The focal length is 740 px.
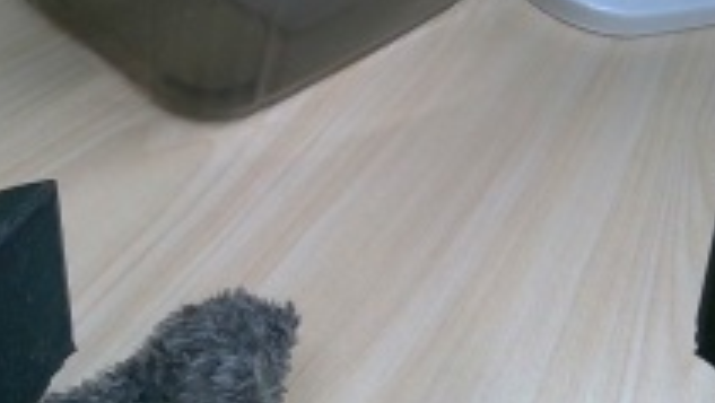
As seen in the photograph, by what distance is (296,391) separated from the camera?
194 millimetres

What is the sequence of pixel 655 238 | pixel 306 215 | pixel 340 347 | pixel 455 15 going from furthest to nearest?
pixel 455 15 → pixel 655 238 → pixel 306 215 → pixel 340 347

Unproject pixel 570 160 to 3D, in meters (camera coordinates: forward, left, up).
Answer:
(0.291, -0.083, 0.016)

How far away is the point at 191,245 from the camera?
0.722ft

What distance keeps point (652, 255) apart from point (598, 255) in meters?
0.022

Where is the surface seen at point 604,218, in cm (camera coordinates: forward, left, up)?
(27.1, -8.9, -0.6)

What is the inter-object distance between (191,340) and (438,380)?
0.076 m

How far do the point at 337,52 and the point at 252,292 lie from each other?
114mm

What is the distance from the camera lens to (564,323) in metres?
0.232

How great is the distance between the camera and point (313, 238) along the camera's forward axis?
0.765ft

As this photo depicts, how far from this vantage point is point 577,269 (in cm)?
25.0

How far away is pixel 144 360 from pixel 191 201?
0.073m

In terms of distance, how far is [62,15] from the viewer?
0.269 m

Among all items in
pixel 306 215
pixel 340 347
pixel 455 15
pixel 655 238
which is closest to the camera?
pixel 340 347

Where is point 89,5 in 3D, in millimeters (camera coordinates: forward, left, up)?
(253, 95, 70)

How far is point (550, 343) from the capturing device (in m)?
0.225

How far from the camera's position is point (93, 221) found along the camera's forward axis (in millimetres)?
218

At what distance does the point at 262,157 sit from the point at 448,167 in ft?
0.226

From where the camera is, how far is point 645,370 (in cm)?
22.6

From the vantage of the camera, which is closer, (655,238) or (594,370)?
(594,370)

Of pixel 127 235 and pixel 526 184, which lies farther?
pixel 526 184

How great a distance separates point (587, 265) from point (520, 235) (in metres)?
0.024
